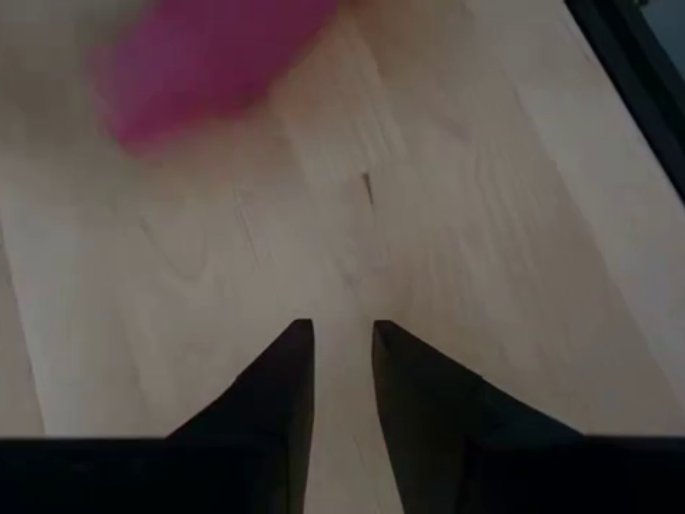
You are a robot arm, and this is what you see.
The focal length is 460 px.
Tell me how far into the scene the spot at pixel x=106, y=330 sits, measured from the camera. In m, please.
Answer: 0.180
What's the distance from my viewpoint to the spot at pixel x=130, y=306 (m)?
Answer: 0.181
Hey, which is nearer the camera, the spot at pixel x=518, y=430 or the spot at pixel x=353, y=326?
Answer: spot at pixel x=518, y=430
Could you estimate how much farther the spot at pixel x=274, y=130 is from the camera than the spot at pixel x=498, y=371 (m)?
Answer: 0.025
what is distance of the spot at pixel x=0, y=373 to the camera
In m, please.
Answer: 0.181
